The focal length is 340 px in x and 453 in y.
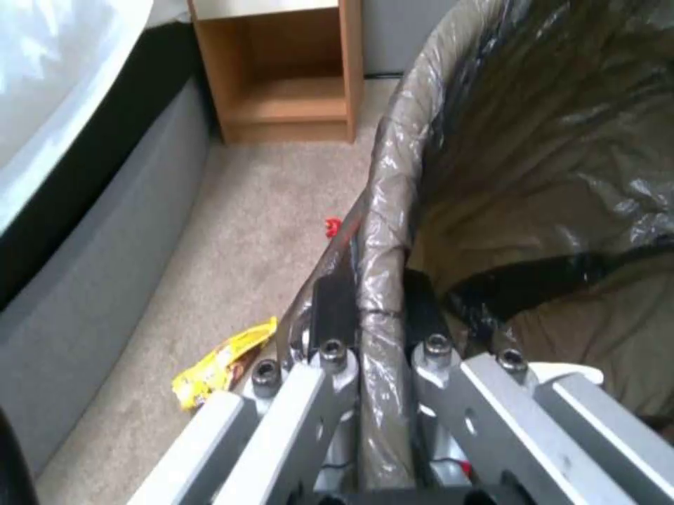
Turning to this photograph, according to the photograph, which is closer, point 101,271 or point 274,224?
point 101,271

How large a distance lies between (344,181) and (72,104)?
578mm

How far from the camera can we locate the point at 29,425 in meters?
0.55

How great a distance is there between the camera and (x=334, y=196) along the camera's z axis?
2.889 ft

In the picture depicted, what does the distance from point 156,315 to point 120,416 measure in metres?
0.17

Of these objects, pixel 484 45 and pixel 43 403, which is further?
pixel 43 403

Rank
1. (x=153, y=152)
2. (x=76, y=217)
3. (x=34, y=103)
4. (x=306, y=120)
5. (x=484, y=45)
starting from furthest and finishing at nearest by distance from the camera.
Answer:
1. (x=306, y=120)
2. (x=153, y=152)
3. (x=76, y=217)
4. (x=34, y=103)
5. (x=484, y=45)

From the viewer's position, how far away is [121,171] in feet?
2.19

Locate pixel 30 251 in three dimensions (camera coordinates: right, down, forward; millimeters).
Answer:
(-467, -5, 524)

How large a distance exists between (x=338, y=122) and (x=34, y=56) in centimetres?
68.9

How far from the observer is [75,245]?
581 mm

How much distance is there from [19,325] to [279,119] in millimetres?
716

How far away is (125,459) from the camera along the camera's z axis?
564 millimetres

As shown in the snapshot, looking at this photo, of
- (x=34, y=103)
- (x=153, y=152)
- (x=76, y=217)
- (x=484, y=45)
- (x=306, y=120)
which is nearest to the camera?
(x=484, y=45)

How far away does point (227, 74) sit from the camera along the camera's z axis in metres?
1.02

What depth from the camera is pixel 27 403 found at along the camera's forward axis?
54.0 cm

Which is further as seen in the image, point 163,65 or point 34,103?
point 163,65

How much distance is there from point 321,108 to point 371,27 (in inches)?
12.86

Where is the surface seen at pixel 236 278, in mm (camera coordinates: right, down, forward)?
(-214, 37, 758)

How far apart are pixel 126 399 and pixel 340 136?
73.8 centimetres

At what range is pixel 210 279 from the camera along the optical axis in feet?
2.50

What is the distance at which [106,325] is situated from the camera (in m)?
0.64

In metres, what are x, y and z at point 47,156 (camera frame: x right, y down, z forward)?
(-0.426, -0.111, 0.507)
